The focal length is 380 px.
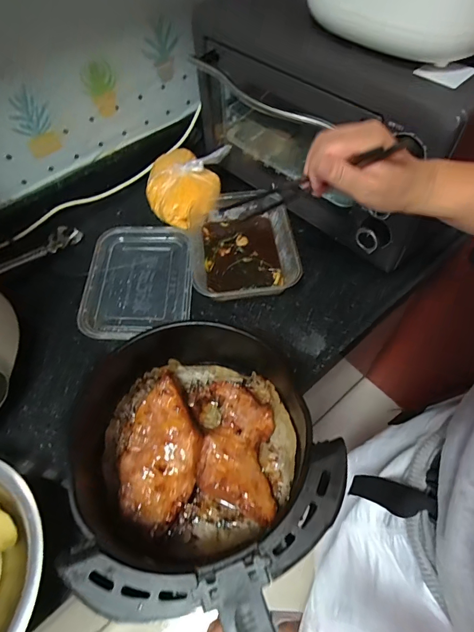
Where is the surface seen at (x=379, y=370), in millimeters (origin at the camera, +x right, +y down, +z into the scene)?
(491, 189, 1309)

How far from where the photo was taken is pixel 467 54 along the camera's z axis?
0.39 metres

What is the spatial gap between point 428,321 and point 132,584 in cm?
111.8

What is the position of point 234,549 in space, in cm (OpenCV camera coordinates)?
(-0.2, 23.1, 37.6)

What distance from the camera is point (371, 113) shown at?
0.43m

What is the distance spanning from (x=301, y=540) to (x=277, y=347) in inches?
10.50

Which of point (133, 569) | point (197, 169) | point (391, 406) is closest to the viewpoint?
point (133, 569)

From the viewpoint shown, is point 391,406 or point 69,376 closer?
point 69,376

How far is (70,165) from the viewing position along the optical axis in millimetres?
671

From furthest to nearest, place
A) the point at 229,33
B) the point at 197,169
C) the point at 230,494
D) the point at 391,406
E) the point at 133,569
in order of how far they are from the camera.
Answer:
the point at 391,406
the point at 197,169
the point at 229,33
the point at 230,494
the point at 133,569

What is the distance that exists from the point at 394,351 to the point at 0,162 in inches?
46.14

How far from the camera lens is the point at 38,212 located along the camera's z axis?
66.8cm

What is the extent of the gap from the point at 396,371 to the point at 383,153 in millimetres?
1109

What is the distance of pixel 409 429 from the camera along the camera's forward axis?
509 mm

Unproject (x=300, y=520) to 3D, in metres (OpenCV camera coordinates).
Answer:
(0.051, 0.164, 0.305)

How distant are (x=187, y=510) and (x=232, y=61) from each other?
0.59m

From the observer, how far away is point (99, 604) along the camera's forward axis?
28.0 cm

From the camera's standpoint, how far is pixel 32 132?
1.969 ft

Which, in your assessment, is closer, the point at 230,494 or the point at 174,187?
the point at 230,494

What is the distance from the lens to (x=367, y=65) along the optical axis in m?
0.42

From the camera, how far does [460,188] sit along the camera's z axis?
0.35m

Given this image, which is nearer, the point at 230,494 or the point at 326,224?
the point at 230,494

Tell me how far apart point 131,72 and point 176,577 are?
28.36 inches
